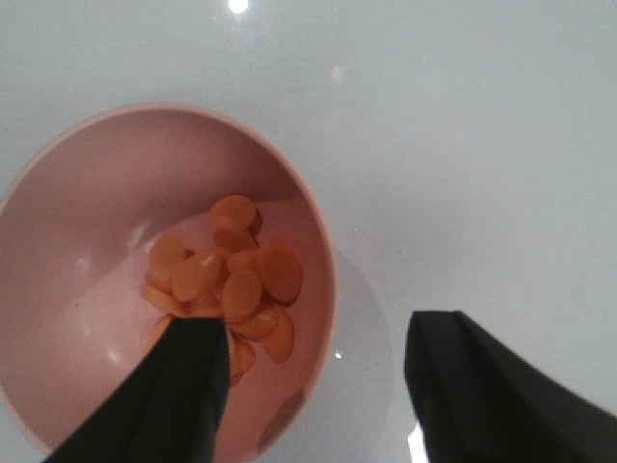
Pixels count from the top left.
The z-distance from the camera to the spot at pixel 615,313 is 0.209 meters.
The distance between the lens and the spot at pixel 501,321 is 0.214 meters.
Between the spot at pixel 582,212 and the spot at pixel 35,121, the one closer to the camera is the spot at pixel 582,212.
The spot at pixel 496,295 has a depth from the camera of 0.216 meters.
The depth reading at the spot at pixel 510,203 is 0.218 meters.
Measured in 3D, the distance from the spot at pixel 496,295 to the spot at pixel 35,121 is 0.244 meters.
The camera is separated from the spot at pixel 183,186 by 0.221 meters.
